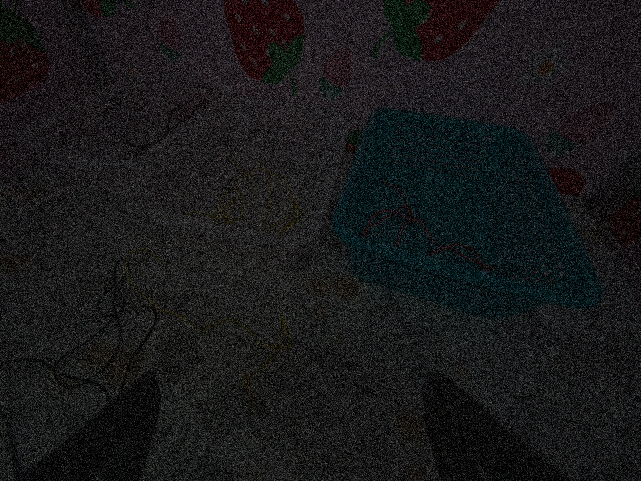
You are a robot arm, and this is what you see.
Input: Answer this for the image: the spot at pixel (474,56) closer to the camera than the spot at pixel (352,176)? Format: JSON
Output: {"estimate": false}
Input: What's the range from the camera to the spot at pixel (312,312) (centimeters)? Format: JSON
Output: {"estimate_cm": 35.6}
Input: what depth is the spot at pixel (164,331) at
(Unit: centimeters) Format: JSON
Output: {"estimate_cm": 31.9}
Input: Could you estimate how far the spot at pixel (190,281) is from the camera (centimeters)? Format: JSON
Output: {"estimate_cm": 36.7}
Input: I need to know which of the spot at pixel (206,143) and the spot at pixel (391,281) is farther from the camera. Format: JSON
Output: {"estimate": "spot at pixel (206,143)"}
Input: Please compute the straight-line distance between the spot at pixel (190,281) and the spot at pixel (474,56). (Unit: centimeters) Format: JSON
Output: {"estimate_cm": 58.4}
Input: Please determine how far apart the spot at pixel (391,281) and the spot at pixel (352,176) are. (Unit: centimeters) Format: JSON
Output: {"estimate_cm": 14.1}
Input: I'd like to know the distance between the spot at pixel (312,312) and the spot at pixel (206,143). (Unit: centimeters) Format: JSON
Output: {"estimate_cm": 33.8}
